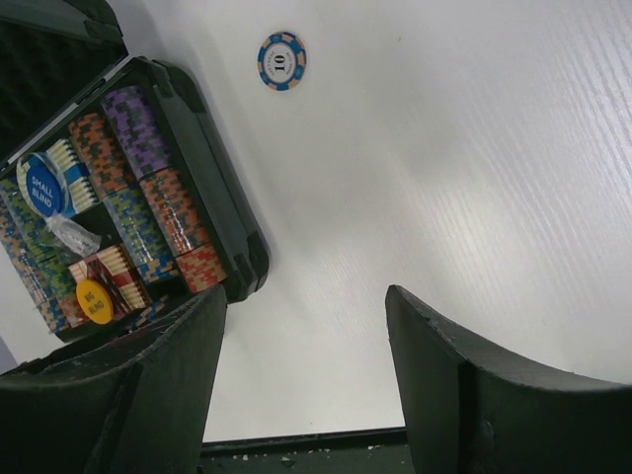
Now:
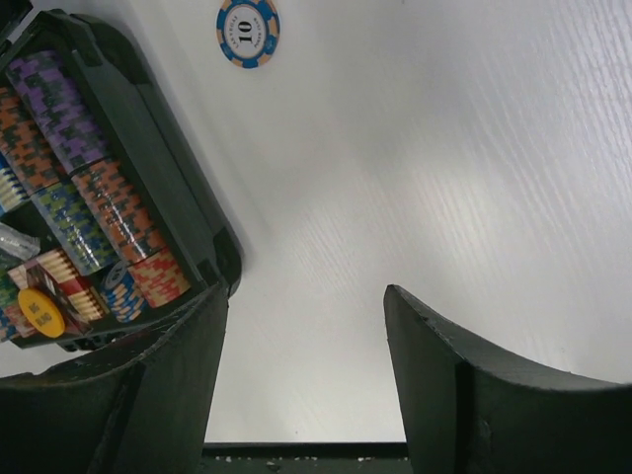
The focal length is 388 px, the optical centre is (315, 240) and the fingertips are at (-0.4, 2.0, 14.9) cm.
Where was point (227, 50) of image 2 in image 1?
[265, 77]
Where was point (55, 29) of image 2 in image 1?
[142, 70]
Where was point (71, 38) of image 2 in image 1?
[154, 76]
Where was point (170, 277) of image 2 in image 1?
[211, 267]
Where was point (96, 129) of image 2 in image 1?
[163, 145]
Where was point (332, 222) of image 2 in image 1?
[346, 226]
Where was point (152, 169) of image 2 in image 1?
[203, 177]
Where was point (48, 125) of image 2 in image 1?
[128, 141]
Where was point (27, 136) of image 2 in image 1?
[107, 150]
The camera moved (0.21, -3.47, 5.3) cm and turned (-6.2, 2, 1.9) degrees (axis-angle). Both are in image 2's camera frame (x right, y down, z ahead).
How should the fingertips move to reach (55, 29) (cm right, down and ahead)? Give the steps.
In image 1: (142, 70)
Lens distortion: small
Corrected for the turn = (142, 70) rotated by (6.2, -2, -1.9) degrees = (108, 20)
Disparity in x = 108 - 55 = 53 px
Pixels from centre = 108 - 315 = -207 px
Depth = (focal length * move right - pixels from centre * move ahead) / disparity = (388 * 0.21 - (-207) * 5.3) / 53 = (81.48 - (-1097.1)) / 53 = 1178.58 / 53 = 22.2 cm
Right of the camera ≈ -15.1 cm
Down from the camera ≈ -12.2 cm
Offset = (right, down, depth) - fingertips = (-15.1, -12.2, 22.2) - (-0.4, 2.0, 14.9) = (-14.7, -14.2, 7.3) cm
Between the fingers? no
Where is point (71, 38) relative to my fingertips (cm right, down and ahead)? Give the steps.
In image 1: (154, 76)
Lens distortion: small
Corrected for the turn = (154, 76) rotated by (6.2, -2, -1.9) degrees = (122, 27)
Disparity in x = 122 - 71 = 51 px
Pixels from centre = 122 - 315 = -193 px
Depth = (focal length * move right - pixels from centre * move ahead) / disparity = (388 * 0.21 - (-193) * 5.3) / 51 = (81.48 - (-1022.9)) / 51 = 1104.38 / 51 = 21.7 cm
Right of the camera ≈ -13.9 cm
Down from the camera ≈ -11.6 cm
Offset = (right, down, depth) - fingertips = (-13.9, -11.6, 21.7) - (-0.4, 2.0, 14.9) = (-13.5, -13.6, 6.8) cm
Between the fingers? no
